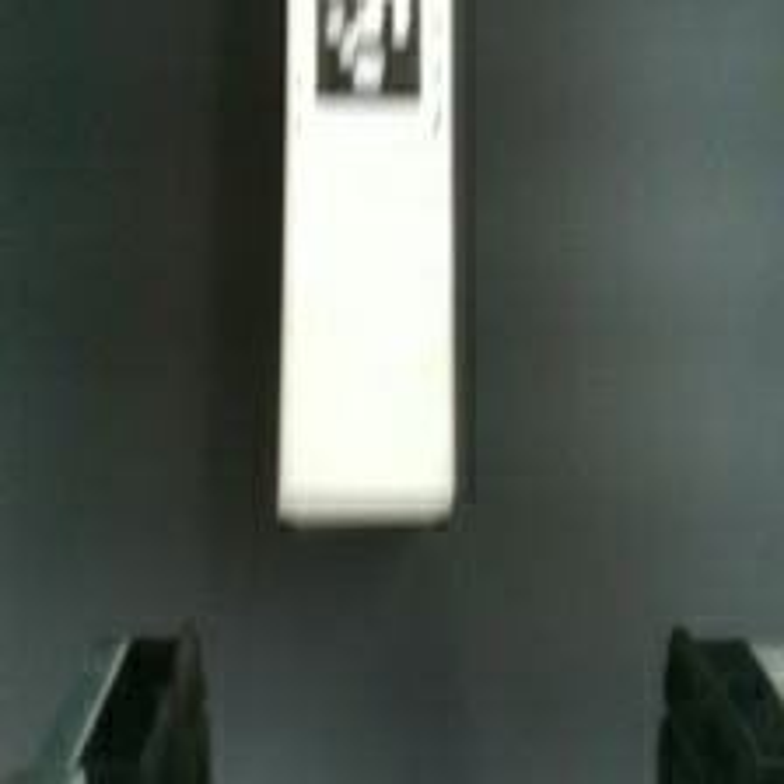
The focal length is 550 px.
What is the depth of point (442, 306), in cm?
10.0
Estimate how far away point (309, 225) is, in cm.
10.0
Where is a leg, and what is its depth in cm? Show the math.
Position in the image: (369, 299)
Endpoints: (285, 264), (453, 264)
Apparent span = 453 - 285 = 168 px
True span ≈ 3.1 cm
Depth = focal length × true span / apparent span = 550 × 3.1 / 168 = 10.1 cm
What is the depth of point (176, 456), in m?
0.125
